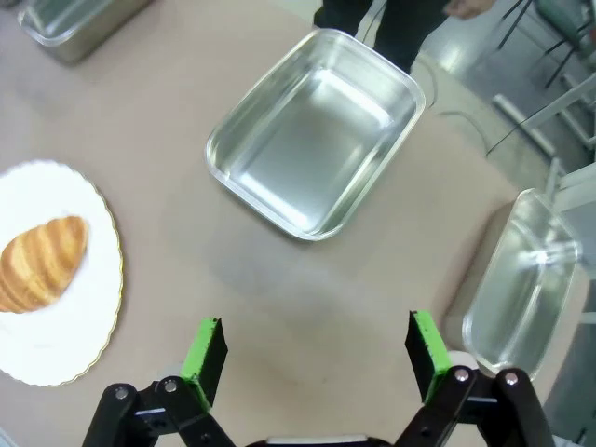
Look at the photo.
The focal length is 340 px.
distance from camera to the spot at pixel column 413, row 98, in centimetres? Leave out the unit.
28.8

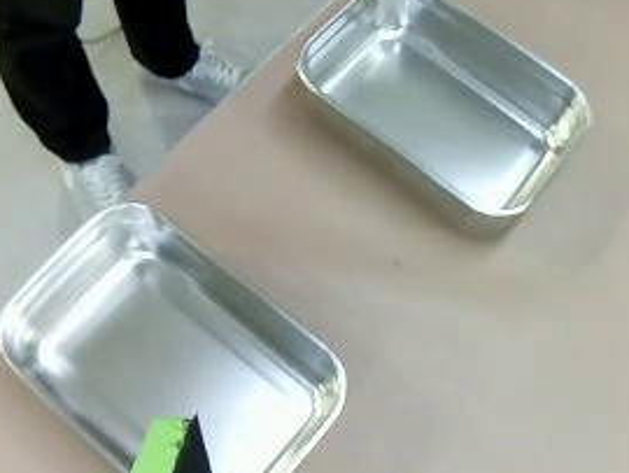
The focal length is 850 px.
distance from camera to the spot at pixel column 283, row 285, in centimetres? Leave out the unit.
54.3

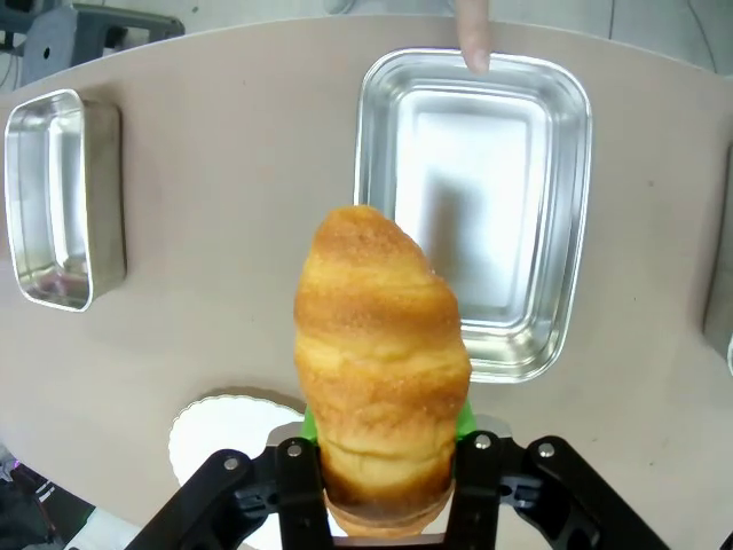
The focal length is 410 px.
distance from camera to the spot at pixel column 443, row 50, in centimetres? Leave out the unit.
19.1

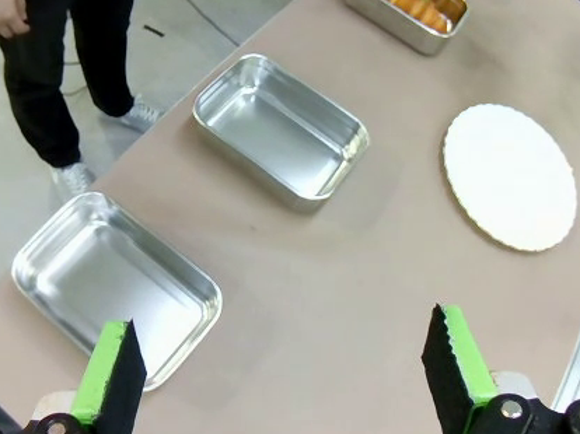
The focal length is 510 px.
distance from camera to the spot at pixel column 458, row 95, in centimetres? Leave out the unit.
70.8

